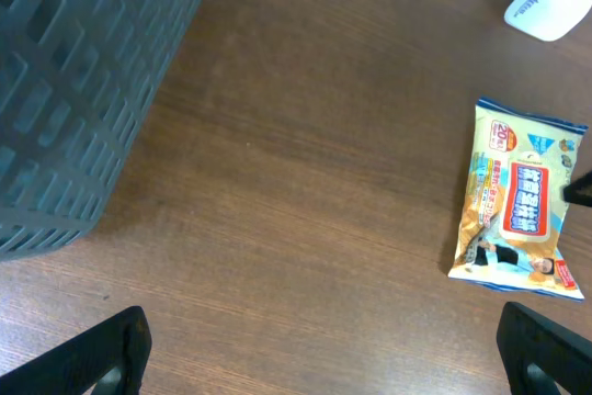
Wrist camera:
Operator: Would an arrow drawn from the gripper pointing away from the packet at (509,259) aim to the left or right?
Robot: Left.
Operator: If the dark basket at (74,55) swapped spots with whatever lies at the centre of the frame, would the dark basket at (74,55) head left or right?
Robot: Right.
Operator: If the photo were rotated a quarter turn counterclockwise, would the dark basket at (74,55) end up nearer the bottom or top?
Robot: Bottom.
